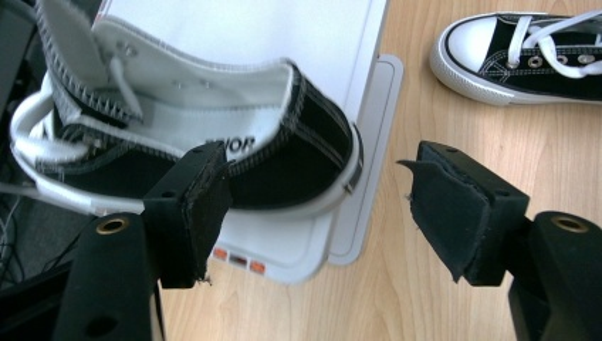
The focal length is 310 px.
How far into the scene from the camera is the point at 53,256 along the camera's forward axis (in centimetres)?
154.1

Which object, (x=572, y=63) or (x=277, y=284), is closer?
(x=572, y=63)

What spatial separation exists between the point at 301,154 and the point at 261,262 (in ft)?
0.236

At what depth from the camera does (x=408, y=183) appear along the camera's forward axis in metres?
0.326

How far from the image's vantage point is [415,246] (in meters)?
0.311

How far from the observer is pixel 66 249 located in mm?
1523

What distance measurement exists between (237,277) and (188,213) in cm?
31.7

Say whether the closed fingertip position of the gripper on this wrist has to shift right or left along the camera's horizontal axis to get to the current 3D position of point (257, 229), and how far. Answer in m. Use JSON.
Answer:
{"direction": "left", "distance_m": 0.030}

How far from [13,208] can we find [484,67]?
223.9cm

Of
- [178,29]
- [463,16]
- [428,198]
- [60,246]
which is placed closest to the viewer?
[428,198]

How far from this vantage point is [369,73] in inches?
7.25

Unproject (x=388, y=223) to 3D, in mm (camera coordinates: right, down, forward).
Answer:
(92, 56, 324)

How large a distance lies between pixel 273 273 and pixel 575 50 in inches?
11.50

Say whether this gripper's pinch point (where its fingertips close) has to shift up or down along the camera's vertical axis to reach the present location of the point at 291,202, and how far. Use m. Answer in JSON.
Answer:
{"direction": "down", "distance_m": 0.019}

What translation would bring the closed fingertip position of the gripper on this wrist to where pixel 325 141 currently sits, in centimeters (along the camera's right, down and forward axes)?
(0.6, -0.9, 3.1)

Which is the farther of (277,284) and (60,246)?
(60,246)

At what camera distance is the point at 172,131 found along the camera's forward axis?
0.636 feet

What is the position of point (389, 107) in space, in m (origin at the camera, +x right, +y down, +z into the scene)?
(0.098, -0.070, 0.340)

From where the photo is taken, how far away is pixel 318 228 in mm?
169

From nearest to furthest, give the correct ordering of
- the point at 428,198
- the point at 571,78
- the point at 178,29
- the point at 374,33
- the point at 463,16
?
the point at 428,198 → the point at 374,33 → the point at 178,29 → the point at 571,78 → the point at 463,16

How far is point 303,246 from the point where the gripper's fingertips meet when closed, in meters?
0.077

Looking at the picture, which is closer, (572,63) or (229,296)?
(572,63)

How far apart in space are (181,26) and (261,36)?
0.232 feet

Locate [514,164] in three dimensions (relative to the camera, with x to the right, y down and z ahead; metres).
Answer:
(0.208, -0.007, 0.298)

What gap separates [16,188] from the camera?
155.8 cm

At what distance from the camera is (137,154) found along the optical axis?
0.169m

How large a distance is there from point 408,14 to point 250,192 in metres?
0.328
